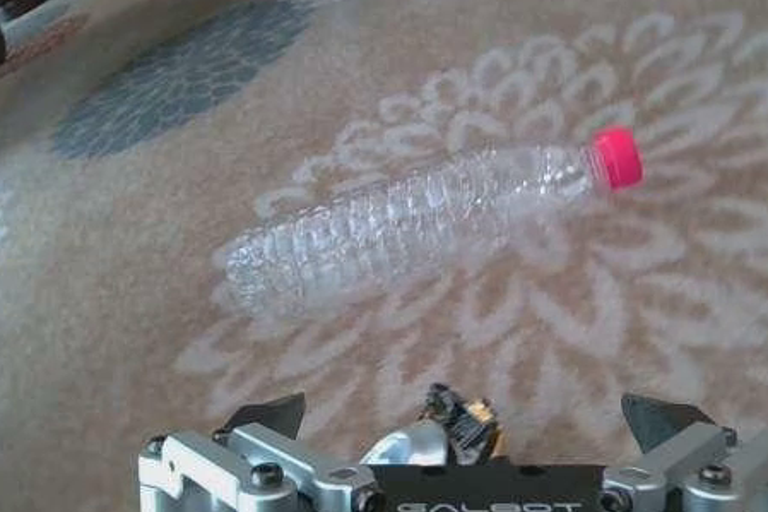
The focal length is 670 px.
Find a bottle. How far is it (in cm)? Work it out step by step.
Pixel: (382, 235)
Endpoints: (231, 288), (637, 148)
Apparent size = √((637 - 231)² + (288 - 148)²) = 429 px
True size ≈ 23.0 cm
Depth = focal length × true size / apparent size = 670 × 23.0 / 429 = 35.9 cm
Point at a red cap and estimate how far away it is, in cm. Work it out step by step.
Pixel: (614, 144)
Endpoints: (608, 129), (631, 185)
Apparent size = √((631 - 608)² + (185 - 129)²) = 61 px
True size ≈ 3.1 cm
Depth = focal length × true size / apparent size = 670 × 3.1 / 61 = 34.0 cm
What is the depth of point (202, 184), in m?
0.596
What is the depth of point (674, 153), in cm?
39.2
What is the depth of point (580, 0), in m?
0.589
